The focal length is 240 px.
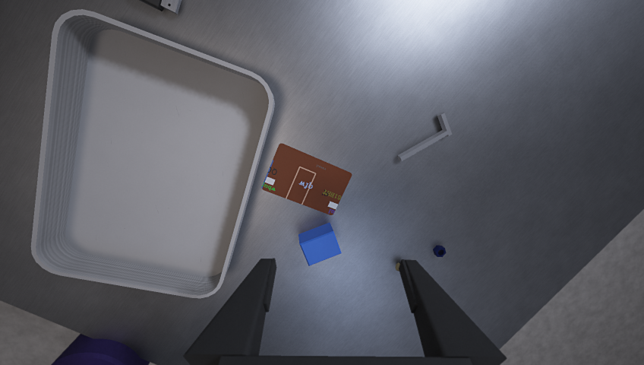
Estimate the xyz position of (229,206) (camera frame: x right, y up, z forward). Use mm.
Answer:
(-97, -25, 257)

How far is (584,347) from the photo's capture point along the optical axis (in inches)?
64.23

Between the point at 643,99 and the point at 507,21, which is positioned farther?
the point at 643,99

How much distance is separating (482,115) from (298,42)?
8.53 inches

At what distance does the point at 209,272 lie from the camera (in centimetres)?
27.3

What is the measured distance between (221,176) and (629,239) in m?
2.280

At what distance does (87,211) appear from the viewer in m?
0.238

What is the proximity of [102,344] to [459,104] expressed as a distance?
0.479 meters

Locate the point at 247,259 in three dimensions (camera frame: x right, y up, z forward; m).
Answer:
(-0.086, -0.088, 0.279)

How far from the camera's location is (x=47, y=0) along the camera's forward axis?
0.643ft

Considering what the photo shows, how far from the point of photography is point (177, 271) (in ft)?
0.876

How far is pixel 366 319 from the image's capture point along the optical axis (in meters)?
0.326

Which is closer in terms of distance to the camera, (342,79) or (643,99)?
(342,79)

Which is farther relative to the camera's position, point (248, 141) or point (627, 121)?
point (627, 121)

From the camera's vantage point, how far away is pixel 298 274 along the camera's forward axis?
0.294 m

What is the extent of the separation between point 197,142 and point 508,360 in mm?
2194

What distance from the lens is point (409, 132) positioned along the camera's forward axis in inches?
10.57
